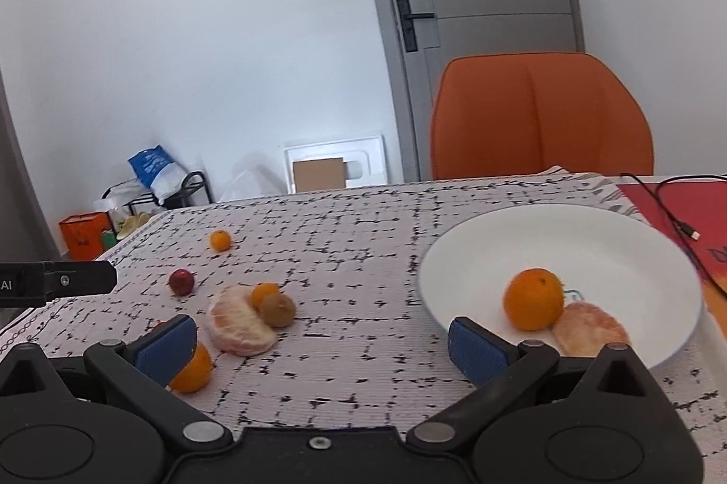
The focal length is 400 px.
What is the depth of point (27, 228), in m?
2.202
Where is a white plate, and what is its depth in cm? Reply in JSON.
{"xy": [609, 260], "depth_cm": 24.8}
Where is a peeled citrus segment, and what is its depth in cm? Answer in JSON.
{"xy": [236, 329], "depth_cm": 27.7}
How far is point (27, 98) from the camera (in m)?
2.071
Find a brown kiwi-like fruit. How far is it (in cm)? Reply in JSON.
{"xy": [278, 310], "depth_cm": 29.0}
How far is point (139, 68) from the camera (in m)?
1.839
